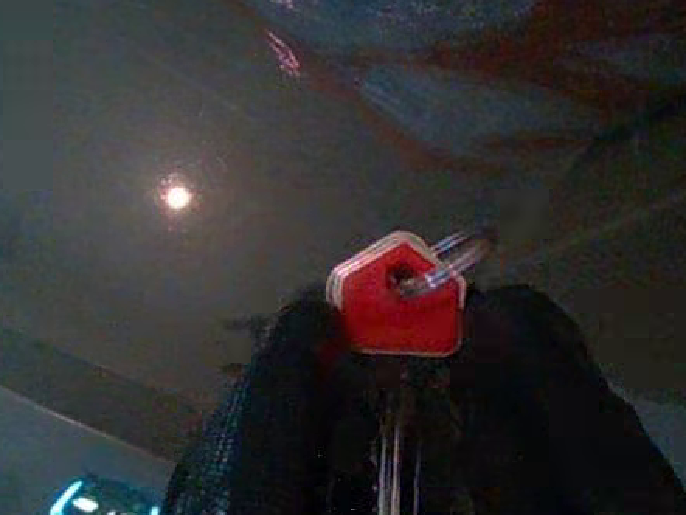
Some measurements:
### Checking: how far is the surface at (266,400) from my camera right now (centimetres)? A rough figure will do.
Approximately 7 cm.

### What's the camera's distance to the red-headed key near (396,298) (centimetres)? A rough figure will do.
Looks like 9 cm.

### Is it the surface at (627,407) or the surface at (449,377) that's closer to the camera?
The surface at (627,407).

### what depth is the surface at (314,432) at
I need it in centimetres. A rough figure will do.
Roughly 7 cm.

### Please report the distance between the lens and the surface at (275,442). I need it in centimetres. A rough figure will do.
7 cm.

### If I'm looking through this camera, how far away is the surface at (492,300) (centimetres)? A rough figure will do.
Close to 9 cm.

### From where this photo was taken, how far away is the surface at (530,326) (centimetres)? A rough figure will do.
The depth is 8 cm.

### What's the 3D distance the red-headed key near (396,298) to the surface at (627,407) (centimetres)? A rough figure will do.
The distance is about 3 cm.

